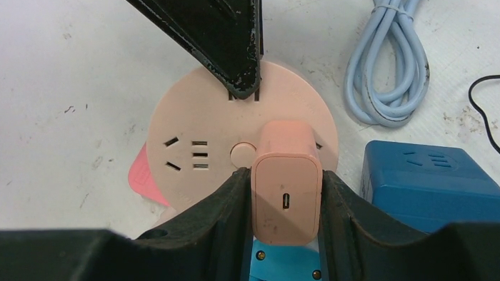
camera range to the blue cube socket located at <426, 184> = 139 mm
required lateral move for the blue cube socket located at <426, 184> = right
